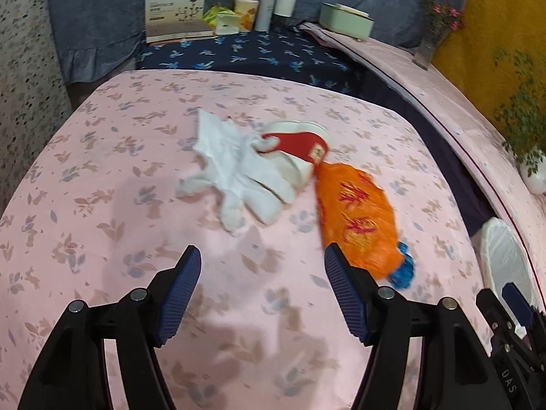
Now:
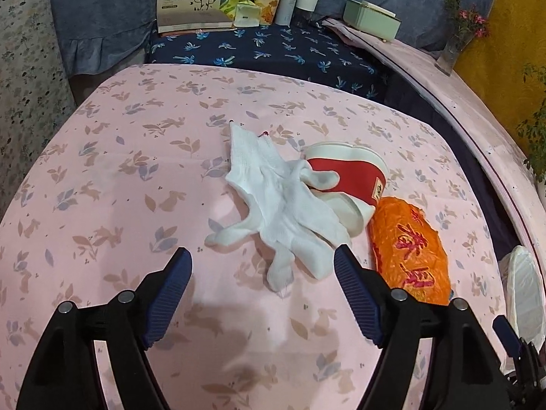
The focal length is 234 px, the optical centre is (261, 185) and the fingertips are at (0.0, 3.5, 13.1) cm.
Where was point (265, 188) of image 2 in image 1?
[223, 154]
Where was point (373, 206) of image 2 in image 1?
[311, 163]
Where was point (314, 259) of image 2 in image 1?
[259, 205]
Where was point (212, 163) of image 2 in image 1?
[186, 141]
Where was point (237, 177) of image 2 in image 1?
[202, 147]
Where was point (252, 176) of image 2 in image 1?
[213, 146]
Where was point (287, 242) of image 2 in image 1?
[238, 191]
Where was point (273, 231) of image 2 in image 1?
[228, 185]
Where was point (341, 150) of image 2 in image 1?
[289, 125]
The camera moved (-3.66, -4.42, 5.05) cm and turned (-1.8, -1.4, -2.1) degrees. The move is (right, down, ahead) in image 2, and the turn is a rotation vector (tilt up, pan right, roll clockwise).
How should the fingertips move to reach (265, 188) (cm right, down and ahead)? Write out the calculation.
In image 1: (223, 154)
Lens distortion: small
Corrected for the turn = (223, 154) rotated by (1.8, 1.4, 2.1) degrees = (230, 145)
Parallax in y = 145 - 188 = -43 px
Pixels from centre = 145 - 185 = -40 px
Depth = (focal length * move down - pixels from centre * move ahead) / parallax = (234 * (-4.42) - (-40) * 5.05) / (-43) = (-1034.28 - (-202)) / (-43) = -832.28 / (-43) = 19.4 cm
Right of the camera = (x - centre x) * depth / focal length = (265 - 261) * 19.4 / 234 = 0.3 cm
Down from the camera = (y - centre y) * depth / focal length = (188 - 185) * 19.4 / 234 = 0.2 cm
From the fingertips = (right, down, depth) - fingertips = (0.3, 0.2, 19.4) - (0.0, 3.5, 13.1) = (0.3, -3.3, 6.3) cm
Between the fingers? no
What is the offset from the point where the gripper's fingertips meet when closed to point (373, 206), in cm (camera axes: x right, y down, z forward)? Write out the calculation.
In image 1: (311, 163)
Lens distortion: too large to triangulate
Estimated depth: about 17.4 cm
Right of the camera: about 9.1 cm
Down from the camera: about 1.7 cm
From the fingertips = (right, down, depth) - fingertips = (9.1, 1.7, 17.4) - (0.0, 3.5, 13.1) = (9.1, -1.8, 4.3) cm
Between the fingers? no
